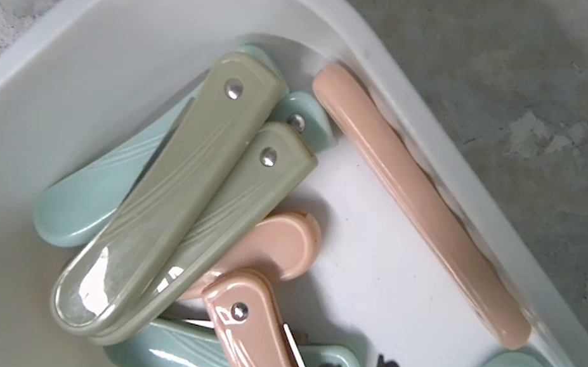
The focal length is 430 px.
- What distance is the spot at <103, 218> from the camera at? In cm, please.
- Approximately 15.3 cm.
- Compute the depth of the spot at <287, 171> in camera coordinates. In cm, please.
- Approximately 13.8 cm.
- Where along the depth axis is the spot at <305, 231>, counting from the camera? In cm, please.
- Approximately 14.7 cm.
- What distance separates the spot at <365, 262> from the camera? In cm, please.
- Approximately 15.6 cm.
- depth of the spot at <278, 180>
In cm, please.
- Approximately 13.9 cm.
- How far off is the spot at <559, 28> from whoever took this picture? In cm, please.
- Approximately 13.0 cm.
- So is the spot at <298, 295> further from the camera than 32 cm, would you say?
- No.
